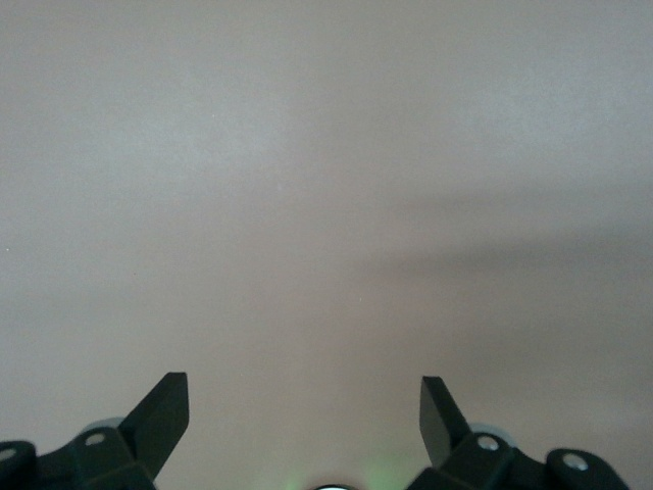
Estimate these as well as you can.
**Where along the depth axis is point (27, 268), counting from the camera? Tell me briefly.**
Estimated at 60.9 centimetres.

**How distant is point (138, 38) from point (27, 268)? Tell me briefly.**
Somewhere around 38.9 centimetres.

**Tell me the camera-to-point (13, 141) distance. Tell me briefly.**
57.3 centimetres or so.

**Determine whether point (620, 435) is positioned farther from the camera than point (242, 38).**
yes

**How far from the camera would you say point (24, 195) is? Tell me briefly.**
Around 58.8 centimetres.

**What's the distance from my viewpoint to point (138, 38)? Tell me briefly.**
It's about 54.5 centimetres away.

